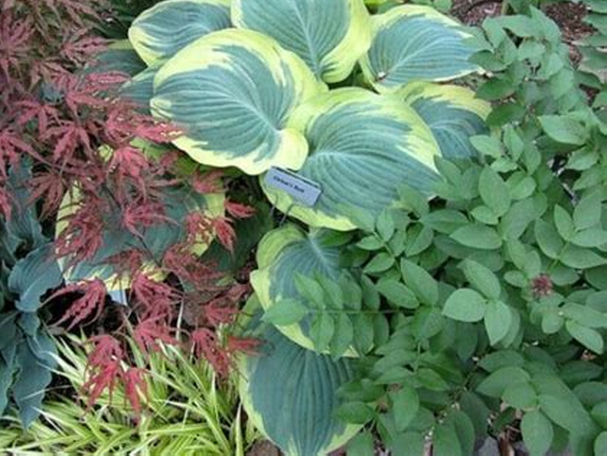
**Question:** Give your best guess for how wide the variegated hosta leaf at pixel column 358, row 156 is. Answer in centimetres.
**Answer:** Something like 25.0 cm.

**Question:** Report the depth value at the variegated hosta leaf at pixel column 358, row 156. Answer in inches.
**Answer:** Its depth is about 69.5 in.

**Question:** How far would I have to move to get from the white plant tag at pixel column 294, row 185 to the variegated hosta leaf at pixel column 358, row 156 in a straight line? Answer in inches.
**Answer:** About 4.3 in, straight-line.

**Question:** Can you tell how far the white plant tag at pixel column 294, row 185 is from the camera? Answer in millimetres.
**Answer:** Close to 1733 mm.

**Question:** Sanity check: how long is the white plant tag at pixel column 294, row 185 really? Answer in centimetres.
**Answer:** Maybe 8.5 cm.

